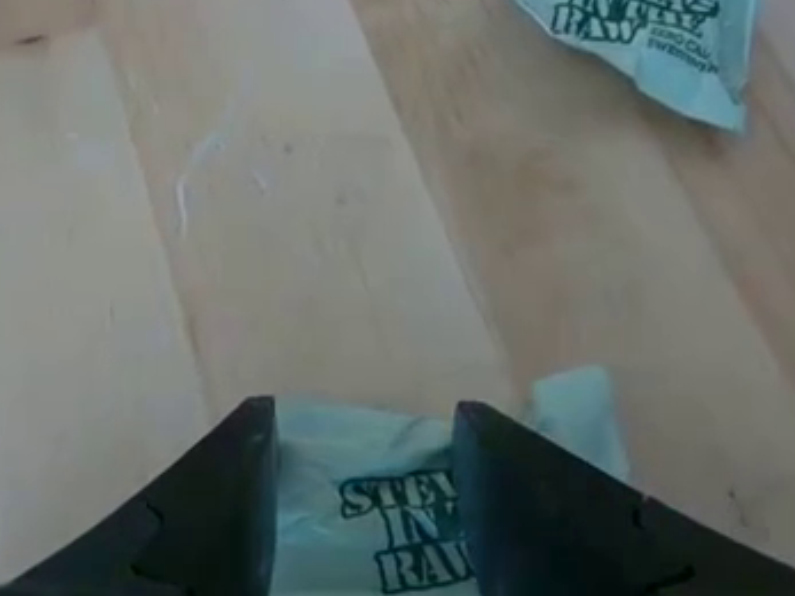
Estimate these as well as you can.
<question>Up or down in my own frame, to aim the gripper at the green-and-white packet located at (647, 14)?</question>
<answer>up</answer>
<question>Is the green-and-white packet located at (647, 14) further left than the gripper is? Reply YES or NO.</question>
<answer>NO</answer>
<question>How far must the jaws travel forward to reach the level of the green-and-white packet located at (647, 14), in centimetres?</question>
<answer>about 4.4cm</answer>
